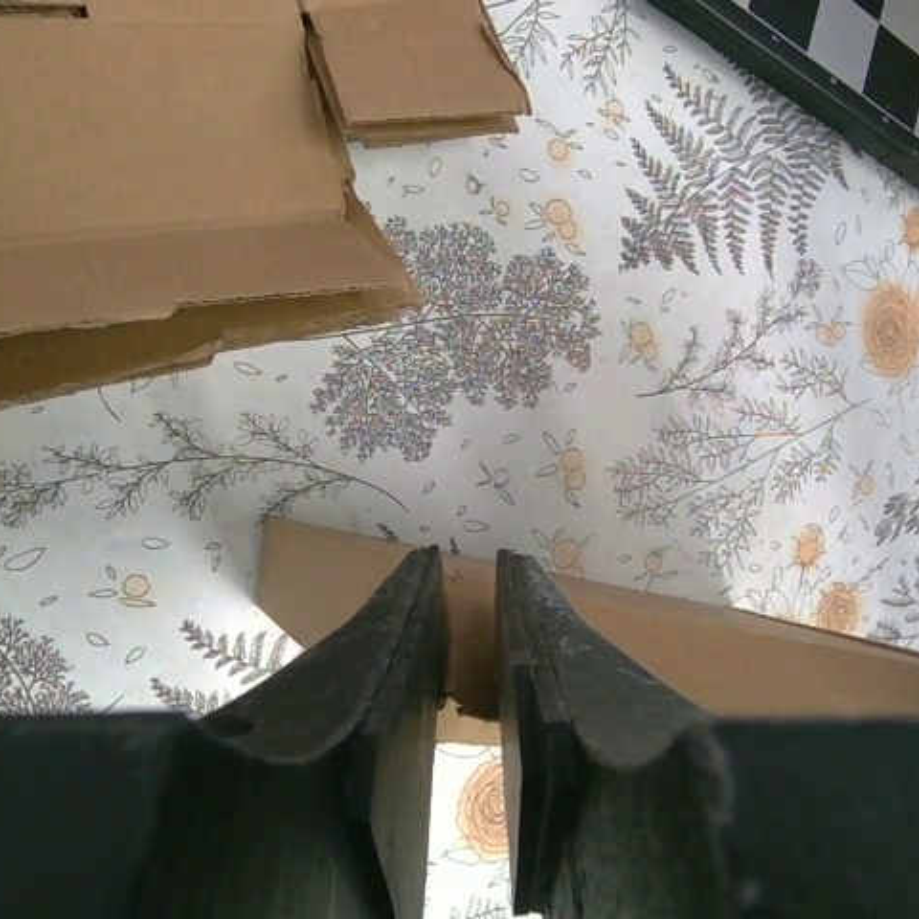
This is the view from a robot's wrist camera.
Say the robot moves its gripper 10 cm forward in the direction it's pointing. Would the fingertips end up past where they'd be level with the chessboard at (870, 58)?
No.
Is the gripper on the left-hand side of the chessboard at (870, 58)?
Yes.
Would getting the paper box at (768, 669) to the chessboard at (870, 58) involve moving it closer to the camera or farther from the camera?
Farther.
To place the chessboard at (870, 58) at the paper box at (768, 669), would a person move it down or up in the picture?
Down.
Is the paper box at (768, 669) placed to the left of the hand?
No.
